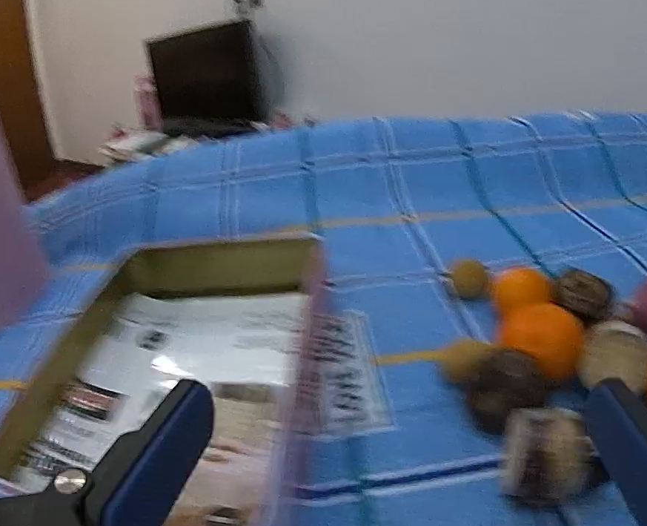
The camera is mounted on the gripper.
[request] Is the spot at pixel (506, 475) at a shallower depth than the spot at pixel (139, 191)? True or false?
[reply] true
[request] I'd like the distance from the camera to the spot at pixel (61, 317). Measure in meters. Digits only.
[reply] 0.327
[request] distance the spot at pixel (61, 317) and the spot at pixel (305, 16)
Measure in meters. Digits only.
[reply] 1.567
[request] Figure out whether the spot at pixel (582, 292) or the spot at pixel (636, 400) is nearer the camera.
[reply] spot at pixel (636, 400)
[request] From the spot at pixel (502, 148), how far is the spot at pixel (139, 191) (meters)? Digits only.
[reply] 0.362
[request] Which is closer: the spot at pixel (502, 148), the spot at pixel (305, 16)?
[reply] spot at pixel (502, 148)
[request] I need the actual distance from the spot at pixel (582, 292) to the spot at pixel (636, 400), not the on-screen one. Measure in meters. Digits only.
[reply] 0.173
